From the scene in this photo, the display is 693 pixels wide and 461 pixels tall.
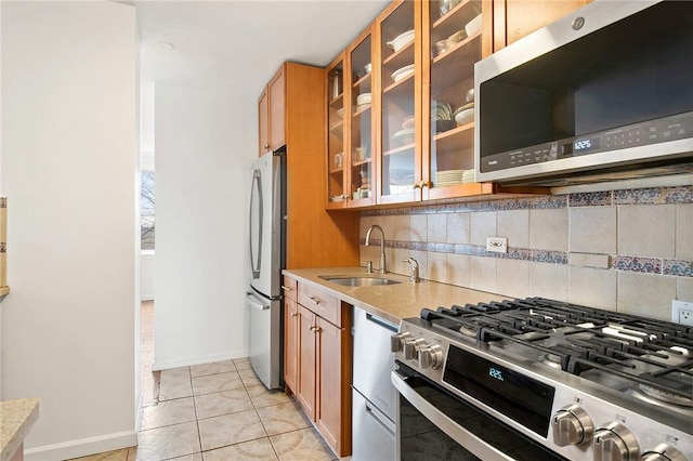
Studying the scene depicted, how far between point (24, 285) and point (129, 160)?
2.67 feet

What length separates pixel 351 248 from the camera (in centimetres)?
300

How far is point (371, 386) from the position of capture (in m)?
1.57

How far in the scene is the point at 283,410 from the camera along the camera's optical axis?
8.23 feet

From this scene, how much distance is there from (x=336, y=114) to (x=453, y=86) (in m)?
1.23

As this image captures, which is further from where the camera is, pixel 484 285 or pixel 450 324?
pixel 484 285

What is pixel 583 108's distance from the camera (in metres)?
1.05

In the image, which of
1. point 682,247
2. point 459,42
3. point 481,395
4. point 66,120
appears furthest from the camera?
point 66,120

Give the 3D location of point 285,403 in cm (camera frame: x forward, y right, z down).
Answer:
(262, -42, 117)

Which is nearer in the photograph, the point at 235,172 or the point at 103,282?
the point at 103,282

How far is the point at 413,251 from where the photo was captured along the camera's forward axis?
2.36 m

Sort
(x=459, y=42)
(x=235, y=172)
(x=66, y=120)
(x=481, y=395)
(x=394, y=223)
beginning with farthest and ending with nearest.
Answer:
(x=235, y=172), (x=394, y=223), (x=66, y=120), (x=459, y=42), (x=481, y=395)

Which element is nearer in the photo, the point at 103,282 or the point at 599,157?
the point at 599,157

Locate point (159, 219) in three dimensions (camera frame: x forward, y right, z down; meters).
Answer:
(3.34, -1.62, -0.10)

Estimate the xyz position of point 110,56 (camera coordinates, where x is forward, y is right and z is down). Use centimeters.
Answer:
(209, -128, -94)

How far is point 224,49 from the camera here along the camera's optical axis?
2.61 m

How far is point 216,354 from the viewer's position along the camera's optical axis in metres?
3.49

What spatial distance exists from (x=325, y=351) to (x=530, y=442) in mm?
1309

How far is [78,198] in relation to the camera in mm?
2037

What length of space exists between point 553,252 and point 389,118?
1.08m

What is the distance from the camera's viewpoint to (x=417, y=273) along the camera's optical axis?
2182mm

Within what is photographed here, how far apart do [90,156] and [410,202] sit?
1719 millimetres

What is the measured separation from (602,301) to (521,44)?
91 centimetres
